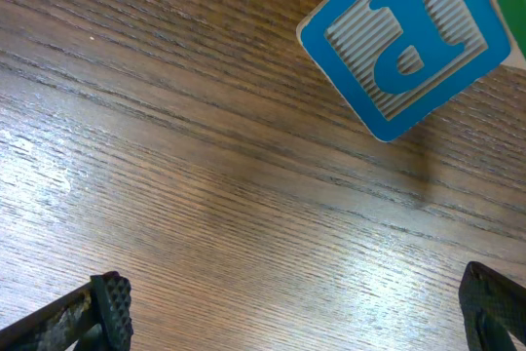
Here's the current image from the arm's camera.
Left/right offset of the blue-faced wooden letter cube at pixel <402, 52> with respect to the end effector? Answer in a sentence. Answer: The lateral offset of the blue-faced wooden letter cube at pixel <402, 52> from the gripper fingertips is 2.3 centimetres right.
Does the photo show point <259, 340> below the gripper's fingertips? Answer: Yes.
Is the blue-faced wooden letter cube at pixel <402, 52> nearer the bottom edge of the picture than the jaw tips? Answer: No.
